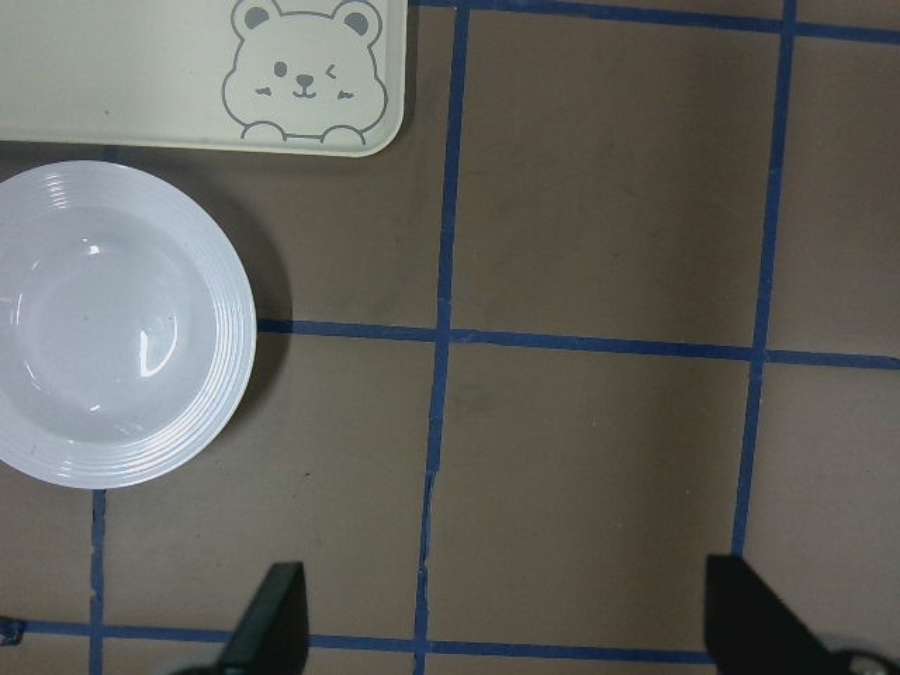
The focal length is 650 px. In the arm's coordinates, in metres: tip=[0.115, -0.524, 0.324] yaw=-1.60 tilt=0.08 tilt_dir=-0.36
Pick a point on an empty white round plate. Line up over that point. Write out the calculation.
Empty white round plate: at (113, 343)
Spot straight below the gripper: (460, 407)
Offset right in the image ~ -0.252 m
Offset up in the image ~ 0.053 m
Image right, in the arm's axes = (cos(yaw), sin(yaw)) = (cos(-1.60), sin(-1.60)) = (-0.029, -1.000)
Image up, in the arm's axes = (-sin(yaw), cos(yaw)) = (1.000, -0.029)
Move = offset right * image right + offset up * image up = -0.252 * (-0.029, -1.000) + 0.053 * (1.000, -0.029) = (0.060, 0.250) m
Goal = tip + move = (0.115, -0.524) + (0.060, 0.250) = (0.175, -0.274) m
Distance to move = sqrt(0.060**2 + 0.250**2) = 0.257 m
Lined up before moving (within 0.02 m)? 0.257 >= 0.02, so no
